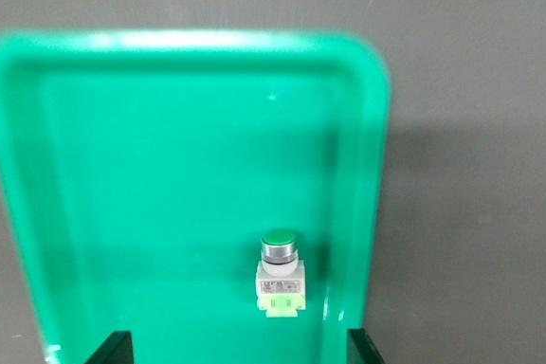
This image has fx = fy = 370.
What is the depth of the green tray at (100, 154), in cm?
27.7
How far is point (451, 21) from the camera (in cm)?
22.8
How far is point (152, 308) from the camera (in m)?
0.32
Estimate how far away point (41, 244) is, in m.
0.29
